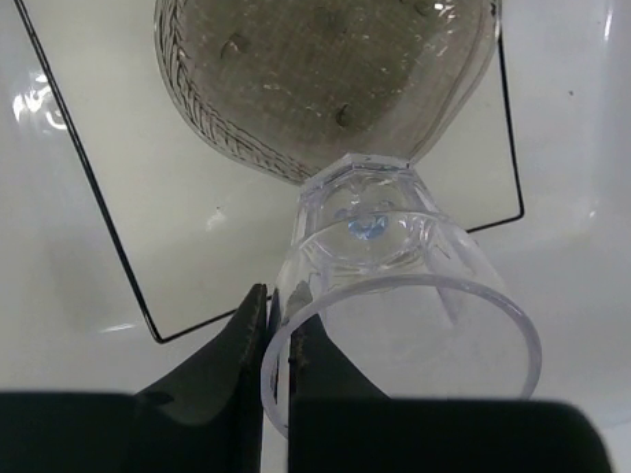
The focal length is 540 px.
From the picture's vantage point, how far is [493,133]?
30.2 cm

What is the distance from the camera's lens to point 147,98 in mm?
239

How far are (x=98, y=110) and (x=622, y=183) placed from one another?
299mm

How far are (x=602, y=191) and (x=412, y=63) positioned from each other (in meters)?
0.17

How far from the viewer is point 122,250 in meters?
0.26

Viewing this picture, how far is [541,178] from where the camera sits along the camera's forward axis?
32.7 cm

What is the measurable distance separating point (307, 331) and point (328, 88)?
0.17m

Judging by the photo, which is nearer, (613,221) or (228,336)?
(228,336)

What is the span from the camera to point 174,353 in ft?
0.96

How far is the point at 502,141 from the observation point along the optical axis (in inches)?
12.09

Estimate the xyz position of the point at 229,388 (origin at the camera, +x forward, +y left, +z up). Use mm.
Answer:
(79, 13, -22)

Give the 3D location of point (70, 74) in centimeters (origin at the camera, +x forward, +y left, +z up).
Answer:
(22.9, 10.6, 7.0)

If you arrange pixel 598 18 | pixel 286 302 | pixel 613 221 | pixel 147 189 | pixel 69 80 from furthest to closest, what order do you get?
pixel 613 221, pixel 598 18, pixel 147 189, pixel 69 80, pixel 286 302

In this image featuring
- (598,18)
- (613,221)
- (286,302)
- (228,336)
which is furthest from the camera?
(613,221)

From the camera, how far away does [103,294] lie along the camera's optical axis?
0.887 ft

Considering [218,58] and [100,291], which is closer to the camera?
[218,58]

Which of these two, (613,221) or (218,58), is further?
(613,221)

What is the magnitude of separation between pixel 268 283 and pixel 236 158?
2.80 inches

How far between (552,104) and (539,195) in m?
0.05

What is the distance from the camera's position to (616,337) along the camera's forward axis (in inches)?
11.33

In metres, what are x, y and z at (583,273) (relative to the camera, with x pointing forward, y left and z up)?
(0.350, -0.173, -0.024)

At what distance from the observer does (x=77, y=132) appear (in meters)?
0.24
